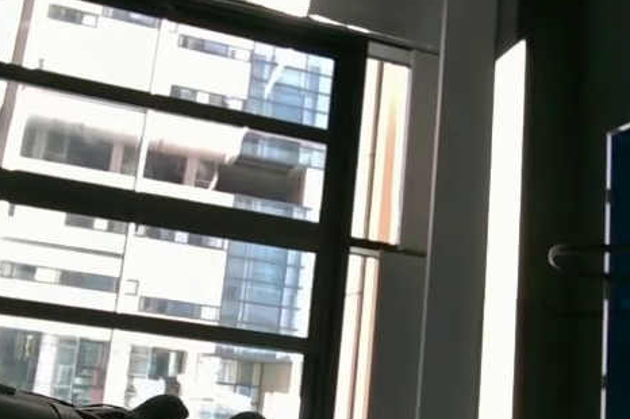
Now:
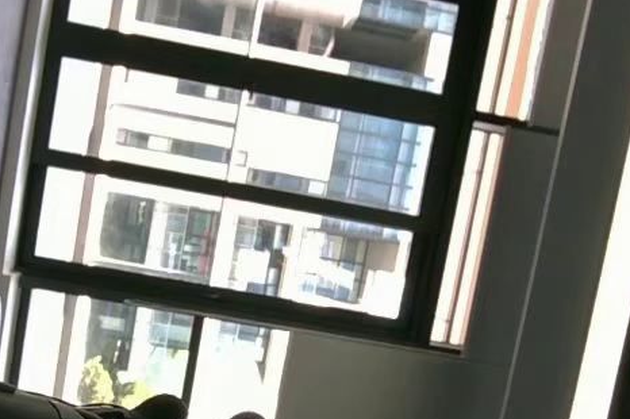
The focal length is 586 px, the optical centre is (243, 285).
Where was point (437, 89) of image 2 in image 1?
[315, 218]
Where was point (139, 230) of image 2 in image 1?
[26, 365]
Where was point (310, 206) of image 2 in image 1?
[202, 332]
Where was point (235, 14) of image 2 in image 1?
[123, 151]
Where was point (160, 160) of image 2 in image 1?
[46, 292]
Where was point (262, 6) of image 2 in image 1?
[147, 144]
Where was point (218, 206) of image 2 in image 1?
[108, 335]
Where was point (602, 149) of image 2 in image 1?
[465, 267]
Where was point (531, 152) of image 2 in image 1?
[404, 272]
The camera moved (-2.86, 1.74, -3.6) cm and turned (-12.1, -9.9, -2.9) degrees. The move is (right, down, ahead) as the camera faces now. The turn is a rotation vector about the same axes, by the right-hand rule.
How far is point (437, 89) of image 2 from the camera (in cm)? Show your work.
Match in image 1: (315, 218)
Lens distortion: small
Without the rotation = (315, 218) rotated by (12.1, 9.9, 2.9) degrees = (435, 89)
Parallax in x = 435 − 437 = -2 px, too small to triangulate
Depth ≈ 279.6 cm
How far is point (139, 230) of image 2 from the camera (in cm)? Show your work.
Match in image 1: (26, 365)
Lens distortion: small
Without the rotation = (26, 365) rotated by (12.1, 9.9, 2.9) degrees = (136, 232)
Parallax in x = 136 − 139 = -3 px, too small to triangulate
Depth ≈ 285.2 cm
